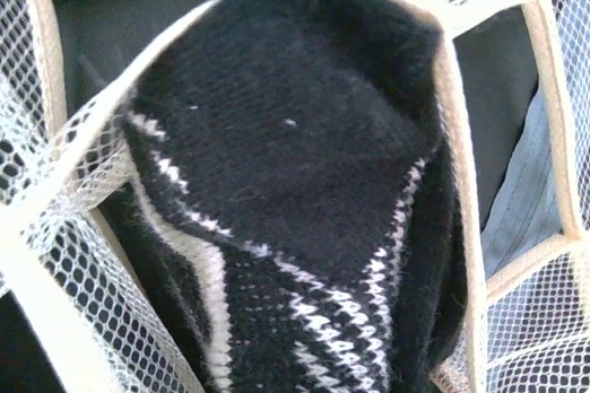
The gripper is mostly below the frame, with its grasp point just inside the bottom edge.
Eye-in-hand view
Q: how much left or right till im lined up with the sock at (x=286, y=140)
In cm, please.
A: left by 0.7
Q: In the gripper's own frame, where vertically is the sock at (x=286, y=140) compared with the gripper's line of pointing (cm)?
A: up by 5.4
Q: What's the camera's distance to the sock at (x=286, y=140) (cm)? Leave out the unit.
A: 7.2
